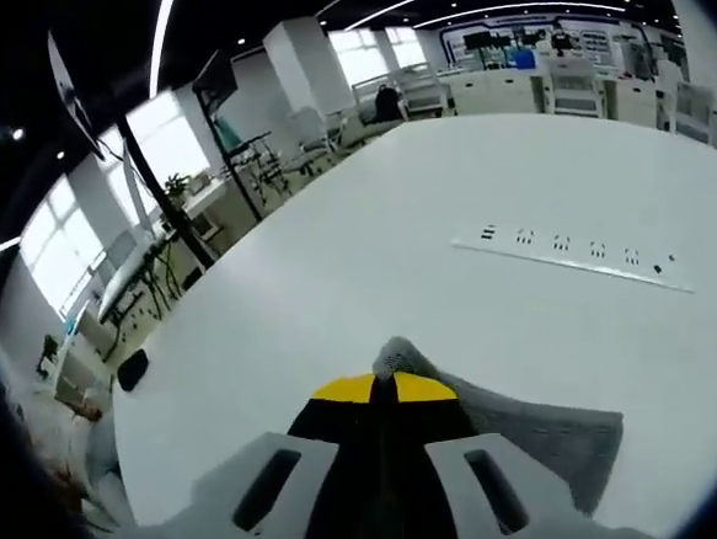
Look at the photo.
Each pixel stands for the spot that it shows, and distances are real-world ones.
range point (497,55) to point (374,294): 598.5 centimetres
larger camera distance point (374,294) or point (225,110): point (225,110)
closest between point (213,71) and point (381,238): point (381,238)
camera-to-point (479,256) distance: 24.3 centimetres
point (276,90) camera range: 376.7 centimetres
point (497,55) distance to camera: 335.0 centimetres
distance point (479,256) to point (276,90): 506.5 centimetres
Distance (point (225,110), point (213,71)): 300.2 centimetres
